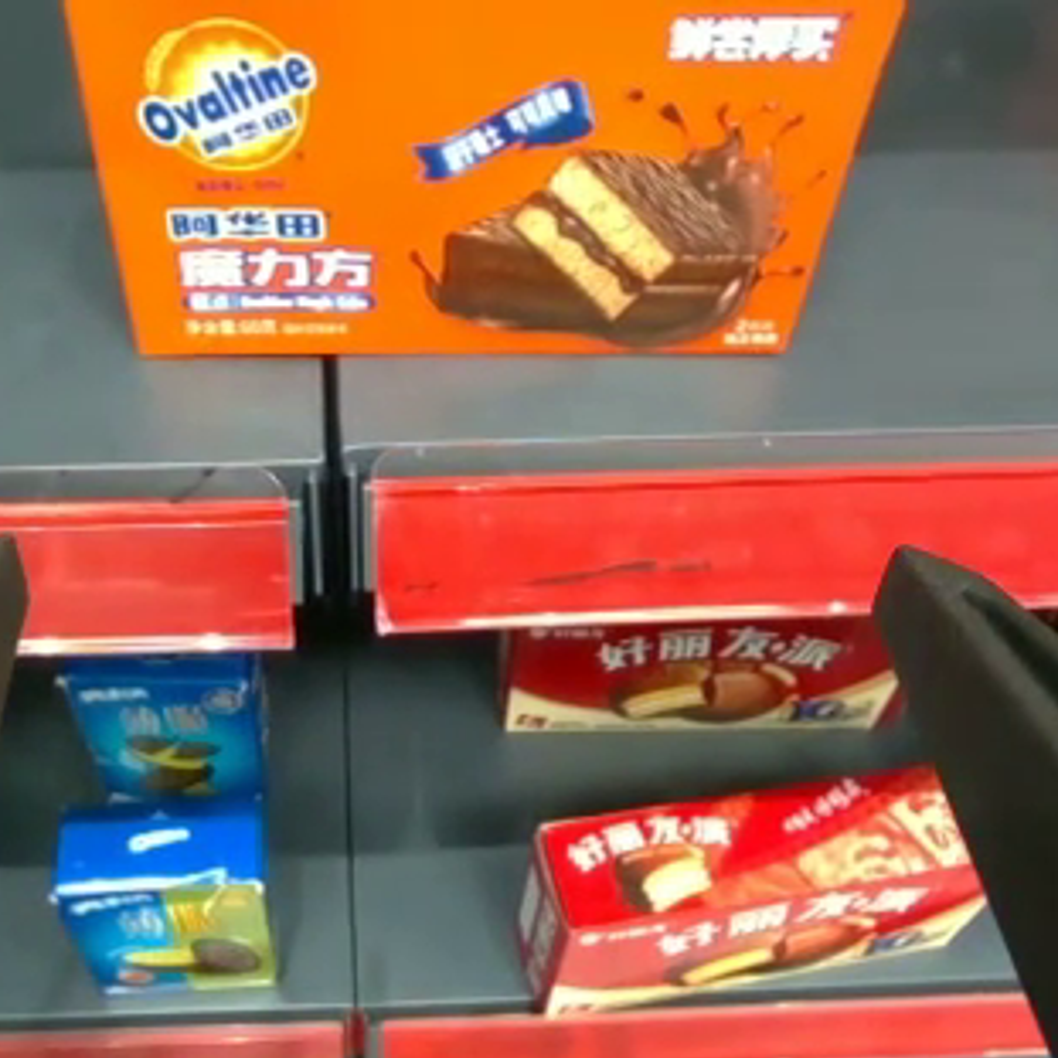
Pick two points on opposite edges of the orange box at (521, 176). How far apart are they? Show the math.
Physical size ~ 17.6 cm
Endpoints: (100, 176), (841, 176)
Size in the image = 841 - 100 = 741 px
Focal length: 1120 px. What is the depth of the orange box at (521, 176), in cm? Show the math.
Distance = focal length * physical size / size in the image = 1120 * 17.6 / 741 = 26.6 cm
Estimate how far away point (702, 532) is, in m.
0.286
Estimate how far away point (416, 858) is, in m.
0.648
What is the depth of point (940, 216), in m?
0.344
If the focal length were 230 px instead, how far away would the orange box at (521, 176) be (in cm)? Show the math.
Distance = focal length * physical size / size in the image = 230 * 17.6 / 741 = 5.5 cm
